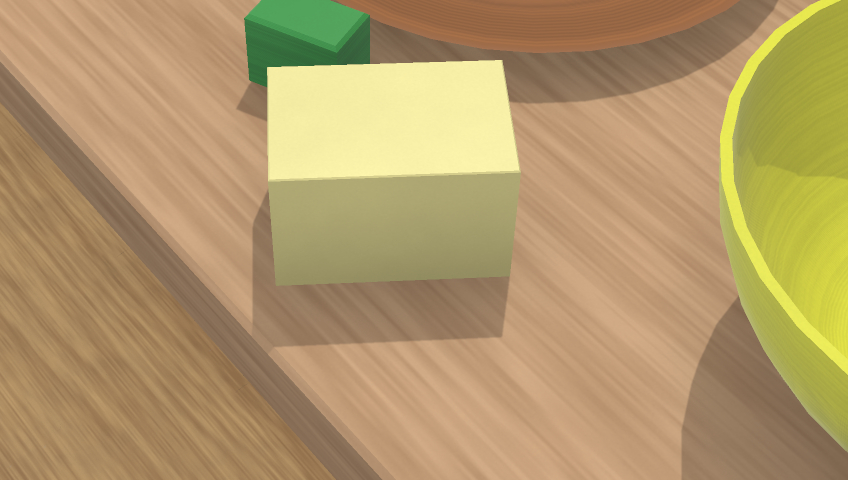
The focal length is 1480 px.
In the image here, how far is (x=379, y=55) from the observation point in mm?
491

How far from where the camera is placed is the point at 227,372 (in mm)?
1443

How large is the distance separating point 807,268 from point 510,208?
8.6 centimetres

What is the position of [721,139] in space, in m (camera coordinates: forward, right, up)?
(0.365, 0.073, 0.025)

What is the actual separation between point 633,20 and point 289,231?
15.0 centimetres

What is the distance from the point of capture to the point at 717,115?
1.561 feet

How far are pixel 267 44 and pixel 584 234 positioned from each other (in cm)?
11.6

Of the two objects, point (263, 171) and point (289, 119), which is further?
point (263, 171)

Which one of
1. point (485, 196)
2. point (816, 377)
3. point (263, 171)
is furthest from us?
point (263, 171)

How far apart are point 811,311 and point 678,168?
0.072 m

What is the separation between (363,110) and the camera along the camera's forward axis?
41.0cm

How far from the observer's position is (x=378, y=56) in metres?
0.491

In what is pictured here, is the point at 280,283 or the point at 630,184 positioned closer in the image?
the point at 280,283

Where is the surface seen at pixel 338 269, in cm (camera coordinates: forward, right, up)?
(42.0, -2.4, -0.8)

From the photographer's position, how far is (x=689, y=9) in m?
0.489

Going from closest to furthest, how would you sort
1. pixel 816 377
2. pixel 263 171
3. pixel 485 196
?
pixel 816 377, pixel 485 196, pixel 263 171

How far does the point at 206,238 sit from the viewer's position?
0.435 meters

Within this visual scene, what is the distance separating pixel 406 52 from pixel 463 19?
0.023 m

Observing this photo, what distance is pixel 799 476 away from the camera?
385 mm

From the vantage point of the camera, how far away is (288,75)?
1.373ft

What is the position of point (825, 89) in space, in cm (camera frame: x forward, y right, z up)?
(41.7, 11.3, 4.2)

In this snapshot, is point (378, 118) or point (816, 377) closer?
point (816, 377)

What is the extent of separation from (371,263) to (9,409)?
1070mm
